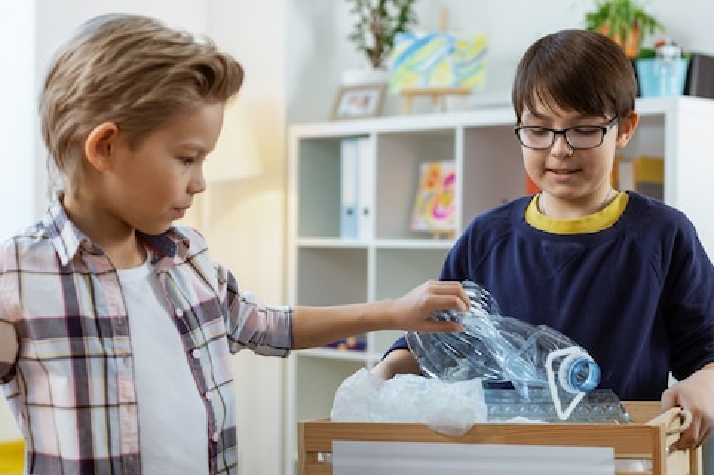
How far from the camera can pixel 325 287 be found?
12.3ft

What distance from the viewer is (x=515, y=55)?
3466 mm

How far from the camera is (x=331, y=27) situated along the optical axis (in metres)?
3.88

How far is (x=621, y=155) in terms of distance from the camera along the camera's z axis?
3.00m

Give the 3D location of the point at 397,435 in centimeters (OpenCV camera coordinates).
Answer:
(4, 22, 119)

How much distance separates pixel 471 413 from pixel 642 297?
1.11 feet

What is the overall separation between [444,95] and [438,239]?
452 millimetres

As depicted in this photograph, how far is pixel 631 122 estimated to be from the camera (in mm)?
1523

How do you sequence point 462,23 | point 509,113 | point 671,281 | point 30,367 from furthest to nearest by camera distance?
point 462,23 > point 509,113 > point 671,281 > point 30,367

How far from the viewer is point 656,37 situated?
123 inches

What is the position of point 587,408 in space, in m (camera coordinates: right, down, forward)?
(0.27, 0.20, 1.26)

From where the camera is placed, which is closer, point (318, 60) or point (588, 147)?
point (588, 147)

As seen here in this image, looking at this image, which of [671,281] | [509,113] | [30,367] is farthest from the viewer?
[509,113]

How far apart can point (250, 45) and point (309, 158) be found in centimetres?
46

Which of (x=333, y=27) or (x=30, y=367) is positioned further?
(x=333, y=27)

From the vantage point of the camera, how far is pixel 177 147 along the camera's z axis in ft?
3.88

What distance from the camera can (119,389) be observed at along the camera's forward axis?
1147 mm

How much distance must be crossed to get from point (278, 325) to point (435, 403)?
272 millimetres

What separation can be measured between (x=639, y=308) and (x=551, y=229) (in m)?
0.16

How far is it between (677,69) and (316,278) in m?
1.43

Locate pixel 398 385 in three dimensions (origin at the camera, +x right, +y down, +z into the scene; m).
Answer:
(0.05, 0.17, 1.29)

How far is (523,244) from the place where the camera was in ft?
4.87

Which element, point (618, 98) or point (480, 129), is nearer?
point (618, 98)
